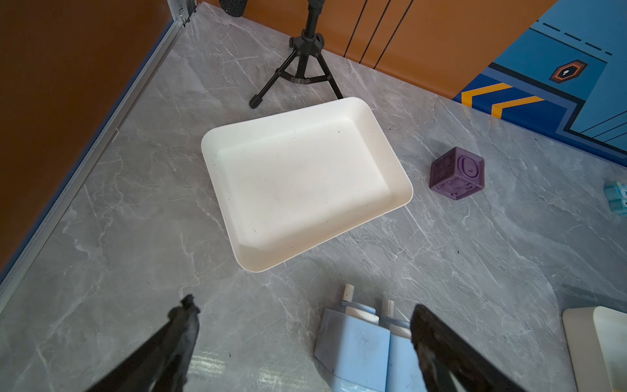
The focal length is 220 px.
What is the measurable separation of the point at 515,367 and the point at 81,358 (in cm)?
54.5

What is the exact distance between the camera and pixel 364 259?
323mm

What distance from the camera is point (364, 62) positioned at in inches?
19.67

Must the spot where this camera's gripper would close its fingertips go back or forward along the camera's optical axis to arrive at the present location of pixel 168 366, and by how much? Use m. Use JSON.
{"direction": "back", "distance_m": 0.022}

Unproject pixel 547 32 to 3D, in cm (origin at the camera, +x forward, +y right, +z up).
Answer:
(38.9, 42.6, 26.6)

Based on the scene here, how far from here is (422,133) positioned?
1.428 ft

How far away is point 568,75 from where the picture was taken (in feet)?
1.429

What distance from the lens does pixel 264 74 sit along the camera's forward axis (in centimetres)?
40.0

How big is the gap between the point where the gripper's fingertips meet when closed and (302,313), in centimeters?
20.8

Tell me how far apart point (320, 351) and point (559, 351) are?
0.395 m

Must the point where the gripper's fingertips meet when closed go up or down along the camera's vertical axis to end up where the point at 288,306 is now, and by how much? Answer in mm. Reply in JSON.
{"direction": "down", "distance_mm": 85}

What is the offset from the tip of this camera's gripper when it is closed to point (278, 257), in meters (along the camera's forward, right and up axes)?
(0.195, -0.039, -0.030)

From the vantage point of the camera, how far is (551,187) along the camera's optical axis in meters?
0.468

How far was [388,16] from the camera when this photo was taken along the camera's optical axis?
417mm

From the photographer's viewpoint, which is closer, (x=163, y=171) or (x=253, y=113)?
(x=163, y=171)

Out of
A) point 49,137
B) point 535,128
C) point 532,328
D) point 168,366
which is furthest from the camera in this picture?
point 535,128

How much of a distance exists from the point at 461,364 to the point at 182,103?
0.413 meters

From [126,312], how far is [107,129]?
270mm

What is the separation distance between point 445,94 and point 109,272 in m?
0.687

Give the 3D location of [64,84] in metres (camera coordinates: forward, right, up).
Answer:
(0.290, -0.321, 0.135)

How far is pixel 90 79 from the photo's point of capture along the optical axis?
321 millimetres

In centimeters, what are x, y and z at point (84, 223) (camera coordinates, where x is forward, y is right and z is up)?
(26.3, -26.7, -3.5)

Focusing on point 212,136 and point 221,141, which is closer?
point 212,136

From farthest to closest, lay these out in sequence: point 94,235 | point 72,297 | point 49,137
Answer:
1. point 49,137
2. point 94,235
3. point 72,297

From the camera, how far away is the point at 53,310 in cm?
23.0

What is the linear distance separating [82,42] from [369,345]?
0.503 meters

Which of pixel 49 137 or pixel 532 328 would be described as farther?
pixel 532 328
